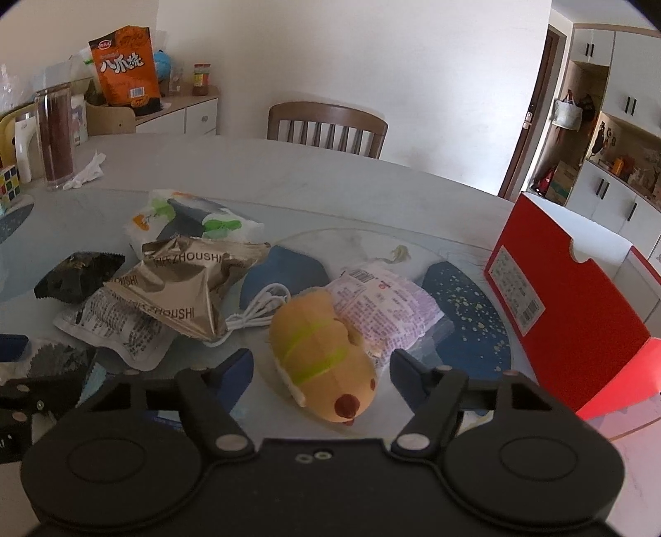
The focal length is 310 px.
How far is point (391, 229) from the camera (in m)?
0.37
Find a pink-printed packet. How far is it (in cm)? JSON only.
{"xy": [383, 305], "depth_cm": 19.1}
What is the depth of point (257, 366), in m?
0.19
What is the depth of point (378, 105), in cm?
107.3
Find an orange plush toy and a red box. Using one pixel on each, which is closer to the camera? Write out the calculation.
Orange plush toy: pixel (322, 355), depth ≈ 15.4 cm
Red box: pixel (557, 298), depth ≈ 20.6 cm
Compare the depths: 15.4 < 20.6
Closer to the camera: orange plush toy
